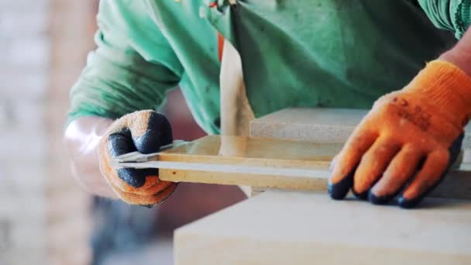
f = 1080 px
Q1. How wide should I open the fingers to get around the orange knit glove at (144, 142) (feet)?
A1. 0.4 ft

Q2. check: width of the beige strap at (233, 103) < 0.3 ft?
A2. yes

Q3. closer one? the wooden block at (252, 162) / the beige strap at (233, 103)
A3. the wooden block

Q4. Estimate the camera's range to the orange knit glove at (144, 142). Give it in feet.
A4. 4.1 ft

Q5. For the log: distance between the beige strap at (233, 103) and the wooden block at (252, 162) (feet)?
A5. 1.2 ft

